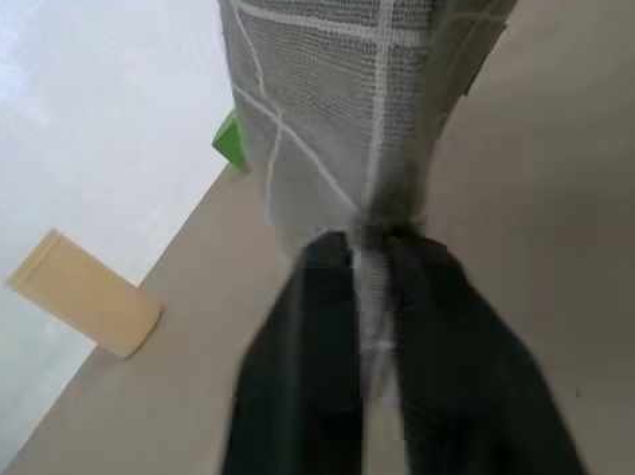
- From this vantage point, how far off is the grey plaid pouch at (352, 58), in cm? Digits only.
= 8.2
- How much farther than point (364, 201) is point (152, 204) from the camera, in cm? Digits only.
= 69.1
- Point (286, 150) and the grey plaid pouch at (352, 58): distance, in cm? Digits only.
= 4.7
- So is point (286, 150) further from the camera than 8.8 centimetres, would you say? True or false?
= True.
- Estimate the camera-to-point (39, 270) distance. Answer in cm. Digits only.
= 45.2
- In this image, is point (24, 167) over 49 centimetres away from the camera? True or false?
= True.
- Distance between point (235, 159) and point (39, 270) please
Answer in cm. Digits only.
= 24.0
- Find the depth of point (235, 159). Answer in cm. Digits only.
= 60.5
